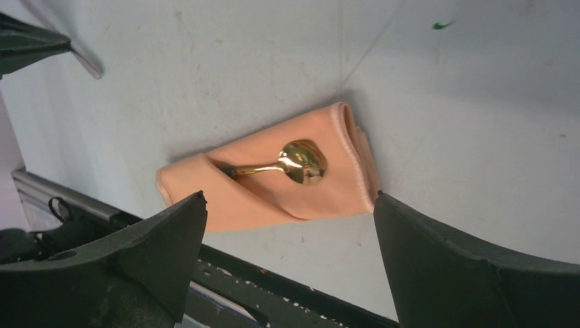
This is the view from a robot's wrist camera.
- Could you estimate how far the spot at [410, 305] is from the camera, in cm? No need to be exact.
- 10 centimetres
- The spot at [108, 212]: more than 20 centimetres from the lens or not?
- Yep
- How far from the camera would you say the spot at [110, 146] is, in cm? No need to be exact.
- 42 centimetres
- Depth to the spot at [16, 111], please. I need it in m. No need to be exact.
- 0.54 metres
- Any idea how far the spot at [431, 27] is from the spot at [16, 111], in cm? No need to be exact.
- 70 centimetres
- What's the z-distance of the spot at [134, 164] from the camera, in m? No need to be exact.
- 0.41 metres
